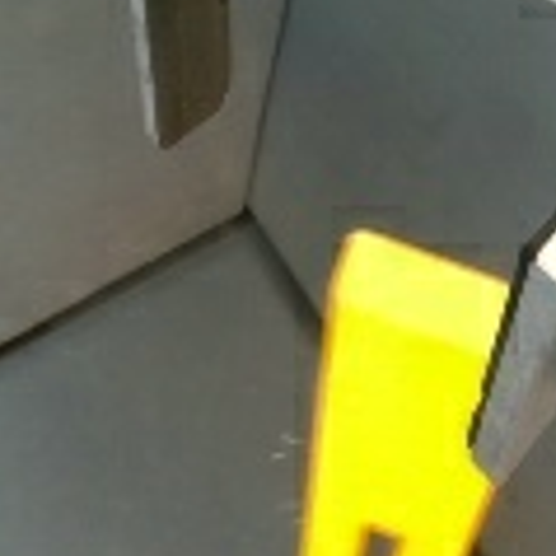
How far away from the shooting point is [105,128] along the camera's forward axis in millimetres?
376

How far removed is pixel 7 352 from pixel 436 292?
0.807 ft

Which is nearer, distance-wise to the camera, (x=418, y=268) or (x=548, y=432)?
(x=418, y=268)

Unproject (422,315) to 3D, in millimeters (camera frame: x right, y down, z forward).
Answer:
(37, 7, 186)

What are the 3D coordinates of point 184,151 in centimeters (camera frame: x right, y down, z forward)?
(-4.9, -4.9, 39.5)

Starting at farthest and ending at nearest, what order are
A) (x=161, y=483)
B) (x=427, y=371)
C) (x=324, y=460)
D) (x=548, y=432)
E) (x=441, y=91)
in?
(x=441, y=91) > (x=161, y=483) > (x=548, y=432) > (x=324, y=460) > (x=427, y=371)

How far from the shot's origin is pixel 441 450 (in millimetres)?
207

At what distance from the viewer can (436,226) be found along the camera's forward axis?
34.2 centimetres

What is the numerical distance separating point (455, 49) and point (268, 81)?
107mm

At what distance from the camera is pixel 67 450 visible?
333 millimetres

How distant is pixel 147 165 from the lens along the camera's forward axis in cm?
38.6

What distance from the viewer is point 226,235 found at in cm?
41.1

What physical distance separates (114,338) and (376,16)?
0.180 m

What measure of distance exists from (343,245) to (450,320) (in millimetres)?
185

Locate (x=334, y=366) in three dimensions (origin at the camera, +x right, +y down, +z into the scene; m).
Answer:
(0.016, 0.019, 0.203)

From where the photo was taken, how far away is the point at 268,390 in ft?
1.170

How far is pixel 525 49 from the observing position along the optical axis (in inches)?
13.15

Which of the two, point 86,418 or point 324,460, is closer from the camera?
point 324,460

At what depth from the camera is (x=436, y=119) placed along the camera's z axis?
0.352 m

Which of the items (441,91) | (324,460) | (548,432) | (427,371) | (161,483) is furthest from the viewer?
(441,91)

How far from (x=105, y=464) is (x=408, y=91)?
19.6 centimetres

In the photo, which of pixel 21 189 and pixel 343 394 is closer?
pixel 343 394
